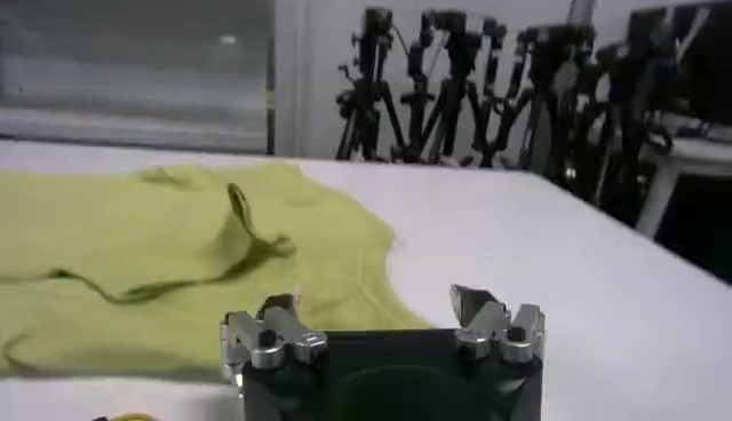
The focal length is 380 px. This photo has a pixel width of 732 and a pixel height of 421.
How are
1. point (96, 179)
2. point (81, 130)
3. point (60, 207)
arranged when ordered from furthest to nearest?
point (81, 130), point (96, 179), point (60, 207)

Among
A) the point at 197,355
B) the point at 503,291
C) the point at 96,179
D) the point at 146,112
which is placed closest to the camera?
the point at 197,355

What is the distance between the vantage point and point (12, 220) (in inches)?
12.34

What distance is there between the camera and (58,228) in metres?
0.310

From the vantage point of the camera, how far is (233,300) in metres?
0.244

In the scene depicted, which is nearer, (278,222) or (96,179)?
(278,222)

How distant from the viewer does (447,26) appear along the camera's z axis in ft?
3.462

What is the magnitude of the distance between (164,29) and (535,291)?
53.34 inches

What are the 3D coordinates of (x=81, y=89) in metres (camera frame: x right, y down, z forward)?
(-0.941, -0.416, 1.221)

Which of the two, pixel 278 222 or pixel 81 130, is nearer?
pixel 278 222

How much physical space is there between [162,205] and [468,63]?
974 millimetres

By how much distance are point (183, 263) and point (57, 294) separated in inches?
2.87

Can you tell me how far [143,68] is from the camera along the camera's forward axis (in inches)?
47.93

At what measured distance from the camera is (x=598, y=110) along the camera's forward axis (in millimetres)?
1211

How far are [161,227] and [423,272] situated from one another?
22.9 cm

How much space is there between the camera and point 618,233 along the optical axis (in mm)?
404

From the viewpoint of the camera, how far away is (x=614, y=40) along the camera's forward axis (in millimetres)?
1532

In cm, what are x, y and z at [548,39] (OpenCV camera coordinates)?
(51.4, -51.4, 108.5)

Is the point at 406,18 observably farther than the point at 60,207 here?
Yes

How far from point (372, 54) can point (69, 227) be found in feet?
2.811

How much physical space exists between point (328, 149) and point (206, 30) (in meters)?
0.577

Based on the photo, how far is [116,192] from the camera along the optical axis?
386mm

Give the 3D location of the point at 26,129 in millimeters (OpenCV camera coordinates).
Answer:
(-833, -212, 909)
